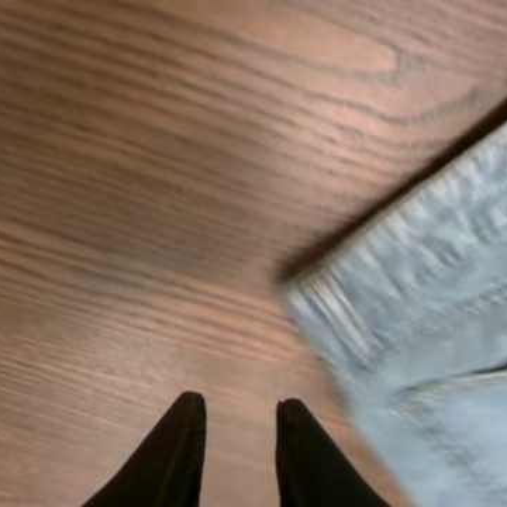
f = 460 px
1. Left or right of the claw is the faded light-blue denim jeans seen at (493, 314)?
Pretty sure it's right.
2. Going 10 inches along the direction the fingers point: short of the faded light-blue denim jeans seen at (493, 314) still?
no
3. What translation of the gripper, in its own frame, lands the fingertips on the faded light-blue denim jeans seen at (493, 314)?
Move 5.0 inches right, 2.2 inches down and 4.8 inches forward.
